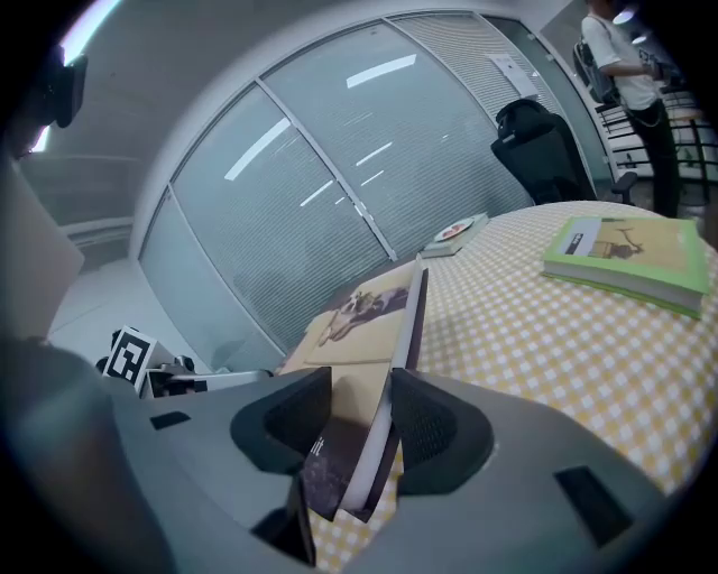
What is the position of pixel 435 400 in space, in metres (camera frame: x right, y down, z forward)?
(0.032, 0.049, 0.062)

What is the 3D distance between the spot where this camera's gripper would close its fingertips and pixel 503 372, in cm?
16.9

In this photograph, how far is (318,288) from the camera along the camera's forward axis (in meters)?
1.051

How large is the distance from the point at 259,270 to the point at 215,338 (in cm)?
87.8

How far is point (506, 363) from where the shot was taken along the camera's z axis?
145 mm

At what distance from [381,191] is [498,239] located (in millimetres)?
685

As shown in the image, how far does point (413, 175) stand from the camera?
0.830m

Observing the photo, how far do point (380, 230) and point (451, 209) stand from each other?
44.1 centimetres

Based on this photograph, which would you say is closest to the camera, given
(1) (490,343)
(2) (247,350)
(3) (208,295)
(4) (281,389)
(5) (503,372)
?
(4) (281,389)

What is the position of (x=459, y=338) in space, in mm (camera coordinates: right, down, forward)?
(145, 76, 225)

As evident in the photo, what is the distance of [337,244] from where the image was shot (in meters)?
0.966

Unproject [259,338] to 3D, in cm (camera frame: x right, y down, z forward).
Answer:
(-79.3, 40.4, 118.8)

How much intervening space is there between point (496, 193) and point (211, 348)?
8.564ft

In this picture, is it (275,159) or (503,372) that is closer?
(503,372)

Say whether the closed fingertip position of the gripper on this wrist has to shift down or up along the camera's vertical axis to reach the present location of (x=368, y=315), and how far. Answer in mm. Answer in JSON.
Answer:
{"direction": "up", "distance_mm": 27}

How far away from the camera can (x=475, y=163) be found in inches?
30.52

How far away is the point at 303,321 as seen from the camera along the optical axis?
112.4cm

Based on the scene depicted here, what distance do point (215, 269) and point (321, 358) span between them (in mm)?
1376

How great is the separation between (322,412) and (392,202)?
0.986 m

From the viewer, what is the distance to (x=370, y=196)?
0.880 metres

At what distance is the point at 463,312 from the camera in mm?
262

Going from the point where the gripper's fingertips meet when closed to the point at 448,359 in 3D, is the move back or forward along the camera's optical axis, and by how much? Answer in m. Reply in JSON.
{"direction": "forward", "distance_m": 0.101}

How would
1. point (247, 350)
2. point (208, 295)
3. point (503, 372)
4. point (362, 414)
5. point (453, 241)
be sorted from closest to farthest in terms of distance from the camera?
point (362, 414)
point (503, 372)
point (453, 241)
point (208, 295)
point (247, 350)

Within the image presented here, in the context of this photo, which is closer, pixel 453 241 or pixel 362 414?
pixel 362 414

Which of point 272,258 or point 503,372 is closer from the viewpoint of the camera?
point 503,372

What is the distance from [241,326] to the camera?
1166 mm

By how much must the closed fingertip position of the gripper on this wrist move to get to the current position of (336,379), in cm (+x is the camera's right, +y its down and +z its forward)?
(-1.1, 1.4, 0.7)
